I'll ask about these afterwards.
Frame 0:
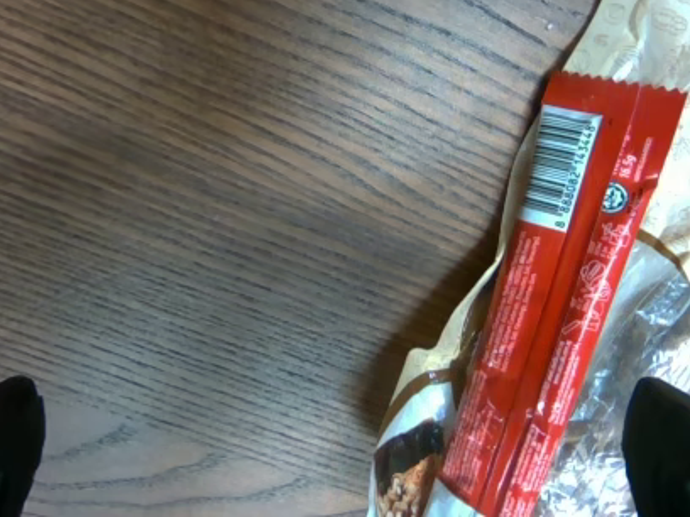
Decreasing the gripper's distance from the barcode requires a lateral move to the right.
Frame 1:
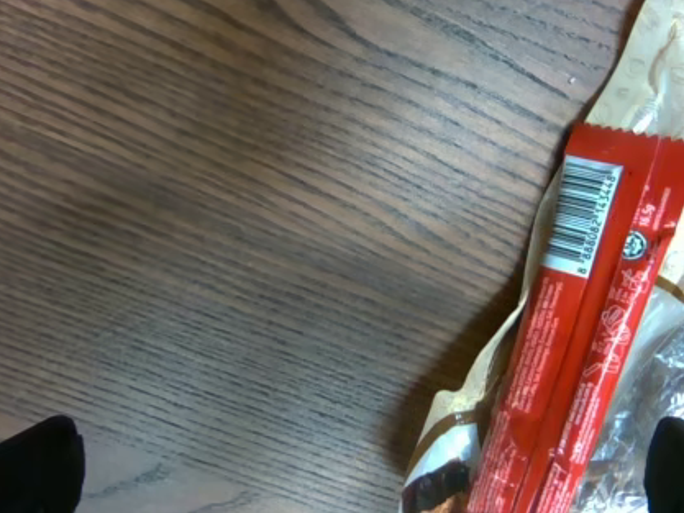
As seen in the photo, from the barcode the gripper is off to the left.
